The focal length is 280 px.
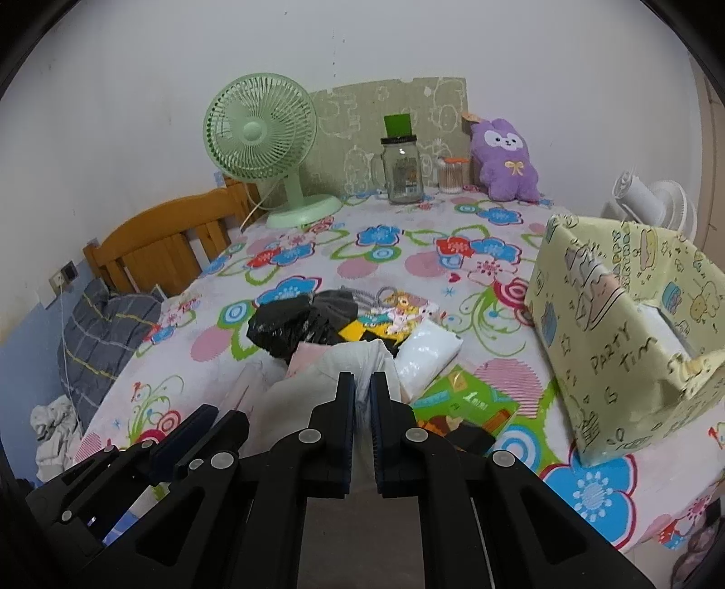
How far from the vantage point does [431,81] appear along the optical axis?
460 millimetres

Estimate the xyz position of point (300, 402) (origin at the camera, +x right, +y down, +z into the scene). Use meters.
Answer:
(-0.031, 0.048, 0.139)

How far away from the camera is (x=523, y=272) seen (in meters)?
0.280

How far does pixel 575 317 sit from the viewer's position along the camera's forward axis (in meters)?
0.134

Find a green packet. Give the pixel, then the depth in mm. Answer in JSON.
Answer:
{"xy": [466, 403], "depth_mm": 151}

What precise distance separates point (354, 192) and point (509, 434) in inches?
25.24

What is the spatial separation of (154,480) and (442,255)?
0.353 metres

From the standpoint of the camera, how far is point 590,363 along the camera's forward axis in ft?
0.379

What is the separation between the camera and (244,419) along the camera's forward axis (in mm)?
132

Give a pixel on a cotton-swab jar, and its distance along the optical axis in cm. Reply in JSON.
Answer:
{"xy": [450, 175], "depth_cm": 52.9}

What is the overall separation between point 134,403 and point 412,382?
0.937ft

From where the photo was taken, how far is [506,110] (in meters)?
0.470

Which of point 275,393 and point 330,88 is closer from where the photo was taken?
point 275,393

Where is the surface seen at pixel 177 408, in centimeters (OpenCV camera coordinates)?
(-16.9, 9.1, 20.7)

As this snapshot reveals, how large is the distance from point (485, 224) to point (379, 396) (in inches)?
15.38

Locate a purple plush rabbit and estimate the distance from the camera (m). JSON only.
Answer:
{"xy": [505, 159], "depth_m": 0.450}

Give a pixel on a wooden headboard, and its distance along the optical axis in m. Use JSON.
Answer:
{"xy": [168, 244], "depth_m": 0.738}

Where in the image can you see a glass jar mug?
[400, 172]

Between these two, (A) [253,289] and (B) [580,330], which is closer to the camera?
(B) [580,330]

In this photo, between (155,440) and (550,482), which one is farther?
(155,440)

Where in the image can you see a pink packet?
(305, 357)

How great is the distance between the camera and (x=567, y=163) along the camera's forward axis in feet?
1.681

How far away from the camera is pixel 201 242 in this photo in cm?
73.6
